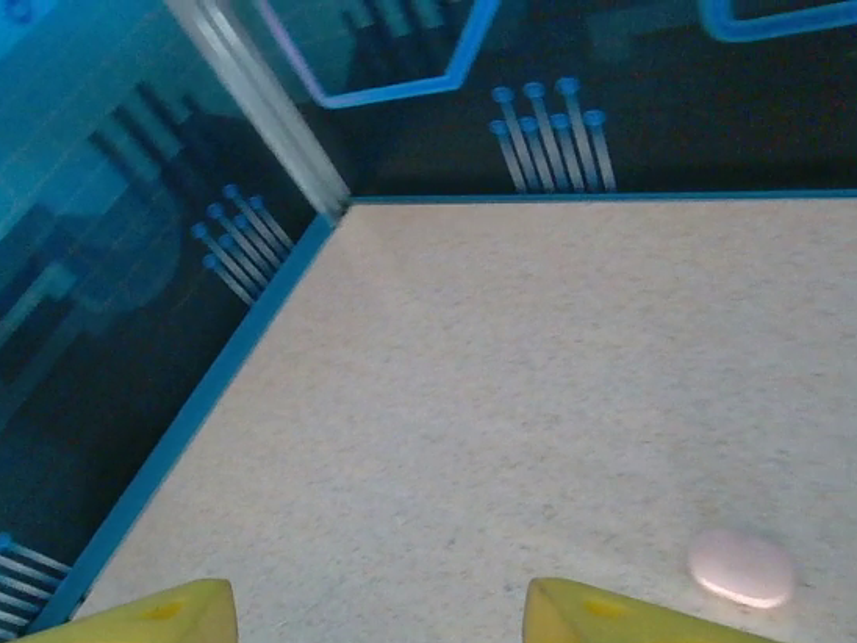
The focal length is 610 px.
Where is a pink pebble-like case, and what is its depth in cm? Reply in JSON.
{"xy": [740, 567], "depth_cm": 38.6}
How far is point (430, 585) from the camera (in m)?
0.509
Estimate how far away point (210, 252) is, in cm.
83.8
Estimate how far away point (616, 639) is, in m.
0.070
